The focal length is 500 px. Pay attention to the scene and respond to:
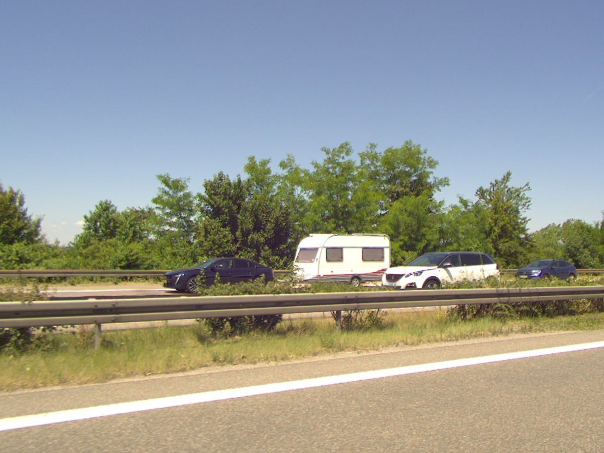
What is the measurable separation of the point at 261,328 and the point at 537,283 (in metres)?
6.89

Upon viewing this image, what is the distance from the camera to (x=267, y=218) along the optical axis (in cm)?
3264

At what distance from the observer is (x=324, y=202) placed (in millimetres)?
35742

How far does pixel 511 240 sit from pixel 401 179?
11448mm

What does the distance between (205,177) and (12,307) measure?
28.9 metres

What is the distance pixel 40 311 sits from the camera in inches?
240

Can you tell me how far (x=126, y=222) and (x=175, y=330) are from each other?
2609cm

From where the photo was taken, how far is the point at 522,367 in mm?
6342

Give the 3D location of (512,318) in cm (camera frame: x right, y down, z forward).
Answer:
(437, 185, 1046)

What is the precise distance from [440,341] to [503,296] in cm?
347

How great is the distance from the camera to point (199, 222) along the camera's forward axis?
33795 millimetres

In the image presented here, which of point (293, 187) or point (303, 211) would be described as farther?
point (293, 187)

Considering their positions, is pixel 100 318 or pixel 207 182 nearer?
pixel 100 318

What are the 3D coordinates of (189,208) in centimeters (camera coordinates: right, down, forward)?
(-737, -111, 3267)

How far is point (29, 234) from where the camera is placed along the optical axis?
2717 cm

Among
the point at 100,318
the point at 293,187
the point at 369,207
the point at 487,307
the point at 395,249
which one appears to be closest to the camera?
the point at 100,318

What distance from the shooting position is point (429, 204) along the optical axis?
48.2 meters

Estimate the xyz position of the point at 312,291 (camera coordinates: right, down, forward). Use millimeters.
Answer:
(160, 1031, 8162)

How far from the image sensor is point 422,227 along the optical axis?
4036 cm

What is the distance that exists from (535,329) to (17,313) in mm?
8776

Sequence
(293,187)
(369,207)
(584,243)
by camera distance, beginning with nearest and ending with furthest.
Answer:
(293,187) → (369,207) → (584,243)

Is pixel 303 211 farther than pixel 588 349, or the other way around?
pixel 303 211

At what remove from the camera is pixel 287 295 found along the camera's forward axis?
7985mm
